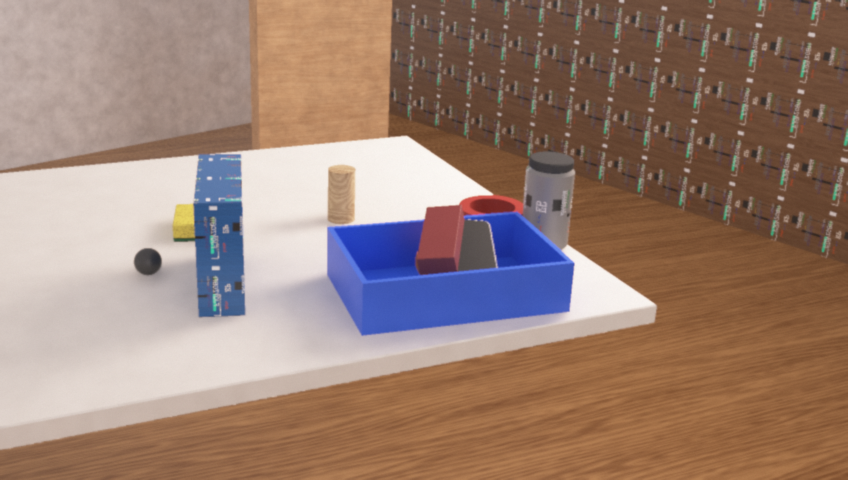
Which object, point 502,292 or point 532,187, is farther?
point 532,187

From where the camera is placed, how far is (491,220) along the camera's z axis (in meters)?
1.530

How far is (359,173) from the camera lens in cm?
191.7

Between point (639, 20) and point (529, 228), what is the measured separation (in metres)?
3.264

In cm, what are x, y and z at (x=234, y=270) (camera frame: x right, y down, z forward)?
(-24.9, 4.0, 132.1)

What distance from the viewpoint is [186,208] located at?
5.337 ft

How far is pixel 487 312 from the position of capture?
53.47 inches

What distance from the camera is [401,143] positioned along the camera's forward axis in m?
2.109

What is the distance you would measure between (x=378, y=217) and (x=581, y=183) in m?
3.270

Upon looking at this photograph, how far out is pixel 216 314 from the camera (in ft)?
4.398

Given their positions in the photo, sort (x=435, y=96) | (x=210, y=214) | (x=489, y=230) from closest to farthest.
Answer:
(x=210, y=214), (x=489, y=230), (x=435, y=96)

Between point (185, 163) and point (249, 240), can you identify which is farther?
point (185, 163)

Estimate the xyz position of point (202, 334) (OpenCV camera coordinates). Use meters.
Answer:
(-0.286, 0.122, 1.295)

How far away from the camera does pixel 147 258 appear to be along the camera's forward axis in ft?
4.697

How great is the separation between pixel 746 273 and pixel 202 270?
3.046 metres

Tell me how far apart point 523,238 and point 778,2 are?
2.955 m

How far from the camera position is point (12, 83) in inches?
180.95
